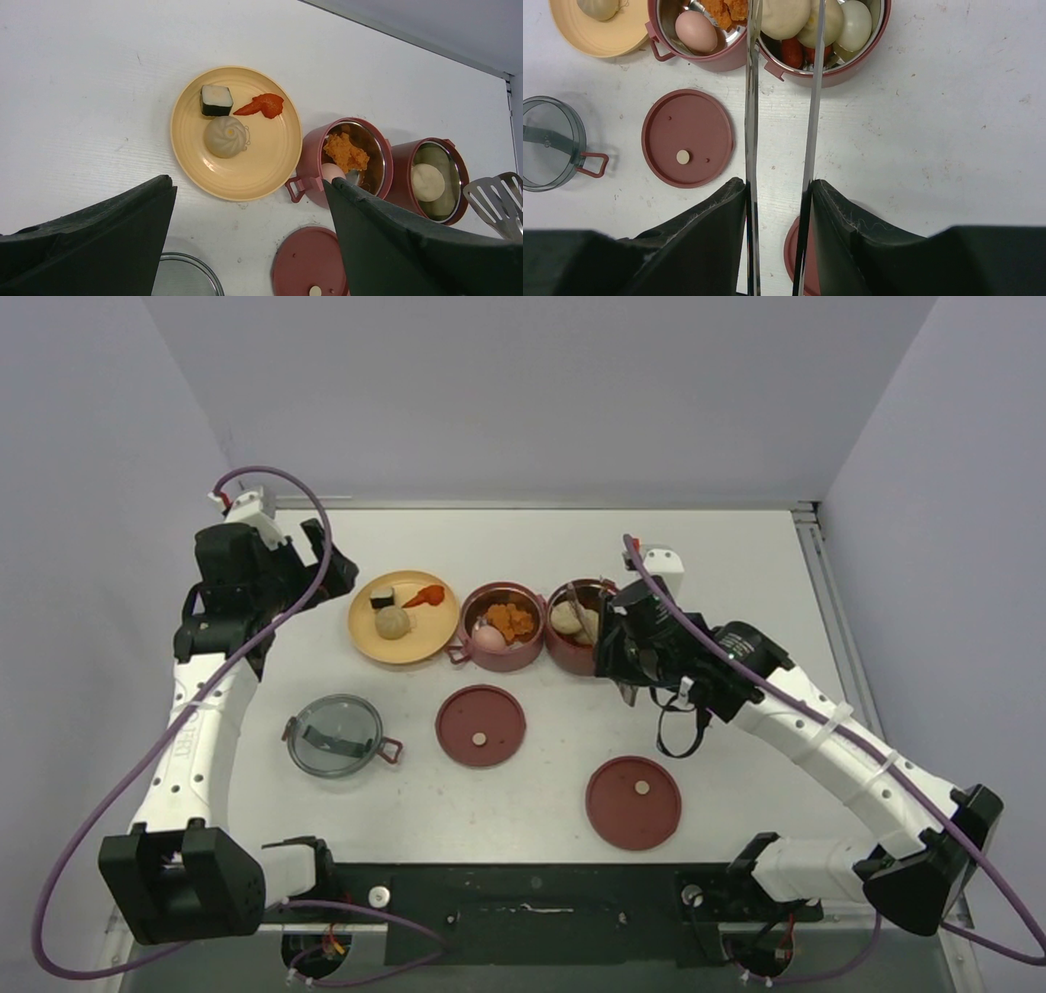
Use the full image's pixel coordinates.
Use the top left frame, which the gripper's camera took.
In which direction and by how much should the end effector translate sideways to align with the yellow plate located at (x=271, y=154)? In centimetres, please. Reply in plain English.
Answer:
The left/right gap between the gripper fingers and the yellow plate located at (x=271, y=154) measures 2.1 cm to the right.
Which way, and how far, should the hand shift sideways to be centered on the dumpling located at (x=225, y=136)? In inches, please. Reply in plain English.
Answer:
Centering the tool tip on the dumpling located at (x=225, y=136) calls for a sideways translation of 1.7 in to the left.
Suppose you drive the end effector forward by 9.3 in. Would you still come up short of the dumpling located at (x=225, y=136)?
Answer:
No
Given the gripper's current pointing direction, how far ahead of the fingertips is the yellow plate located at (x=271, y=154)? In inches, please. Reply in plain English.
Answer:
The approach-axis offset between the TCP and the yellow plate located at (x=271, y=154) is 7.2 in.
